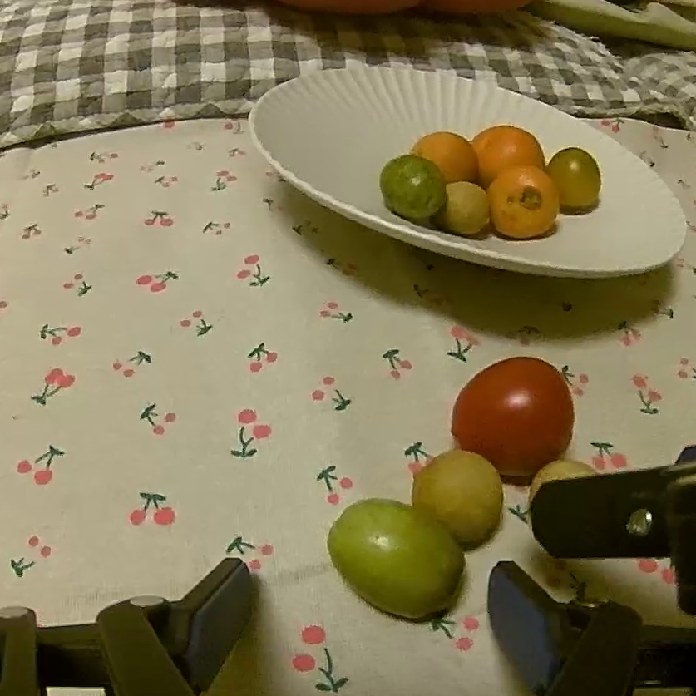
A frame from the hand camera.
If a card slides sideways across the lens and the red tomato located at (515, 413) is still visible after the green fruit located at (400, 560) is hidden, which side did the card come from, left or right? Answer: Left
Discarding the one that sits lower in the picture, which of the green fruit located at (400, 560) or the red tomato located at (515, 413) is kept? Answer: The red tomato
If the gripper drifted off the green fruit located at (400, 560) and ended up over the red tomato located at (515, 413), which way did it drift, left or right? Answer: Right
